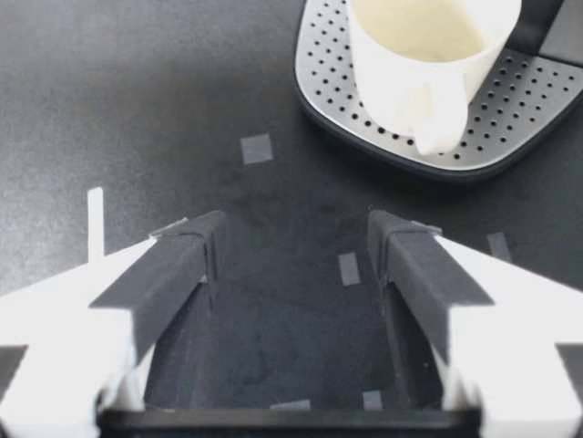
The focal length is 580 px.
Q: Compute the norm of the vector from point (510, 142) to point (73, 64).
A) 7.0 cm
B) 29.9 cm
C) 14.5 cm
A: B)
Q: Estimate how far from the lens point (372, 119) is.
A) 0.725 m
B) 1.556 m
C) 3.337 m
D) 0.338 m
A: D)
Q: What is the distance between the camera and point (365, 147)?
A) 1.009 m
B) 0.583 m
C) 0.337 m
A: C)
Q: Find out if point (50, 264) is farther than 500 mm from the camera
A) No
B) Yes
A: A)
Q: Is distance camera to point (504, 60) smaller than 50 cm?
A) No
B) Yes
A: B)
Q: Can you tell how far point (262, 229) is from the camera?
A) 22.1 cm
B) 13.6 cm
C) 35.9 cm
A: C)
